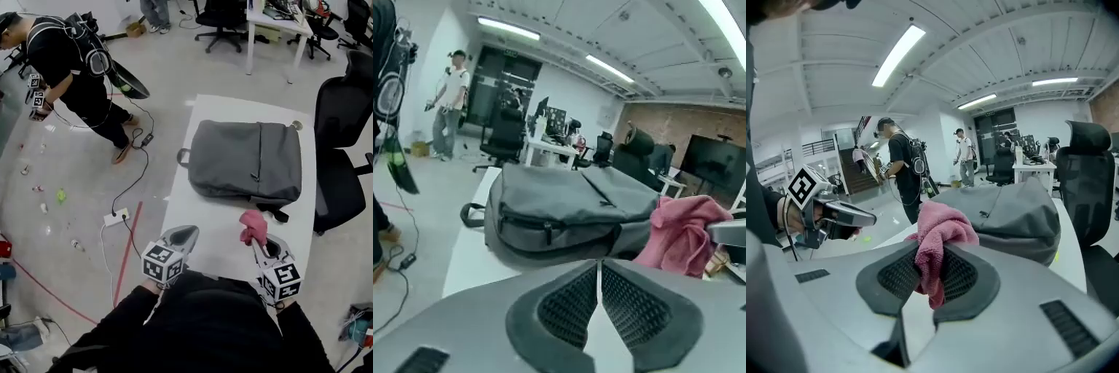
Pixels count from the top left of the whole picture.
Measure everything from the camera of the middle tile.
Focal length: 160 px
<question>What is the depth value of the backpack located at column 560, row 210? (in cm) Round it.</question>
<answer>About 30 centimeters.</answer>
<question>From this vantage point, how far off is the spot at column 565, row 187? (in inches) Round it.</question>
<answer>About 16 inches.</answer>
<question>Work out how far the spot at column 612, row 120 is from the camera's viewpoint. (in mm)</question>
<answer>About 5181 millimeters.</answer>
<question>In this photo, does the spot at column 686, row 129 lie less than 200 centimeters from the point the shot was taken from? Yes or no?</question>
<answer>No.</answer>
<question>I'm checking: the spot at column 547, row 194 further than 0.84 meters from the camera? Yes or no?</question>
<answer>No.</answer>
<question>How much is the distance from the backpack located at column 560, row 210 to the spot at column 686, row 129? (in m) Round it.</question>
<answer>About 3.84 meters.</answer>
